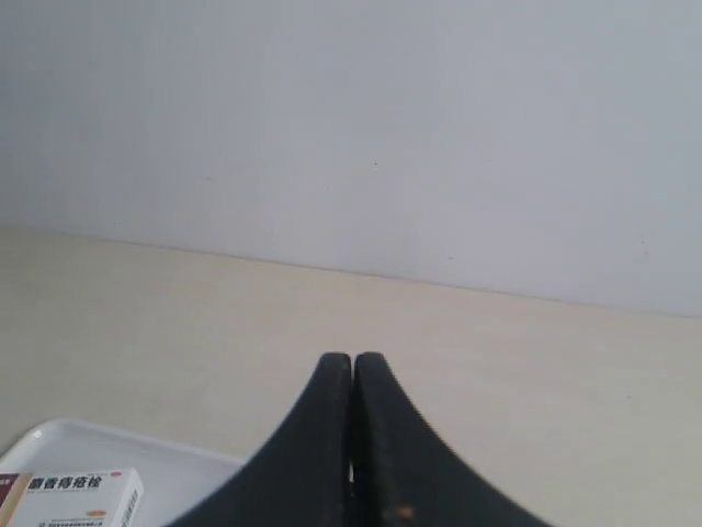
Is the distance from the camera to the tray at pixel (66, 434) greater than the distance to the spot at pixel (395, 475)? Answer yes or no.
yes
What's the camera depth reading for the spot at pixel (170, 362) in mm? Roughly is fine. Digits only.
593
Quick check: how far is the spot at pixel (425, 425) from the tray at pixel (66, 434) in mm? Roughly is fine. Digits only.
536
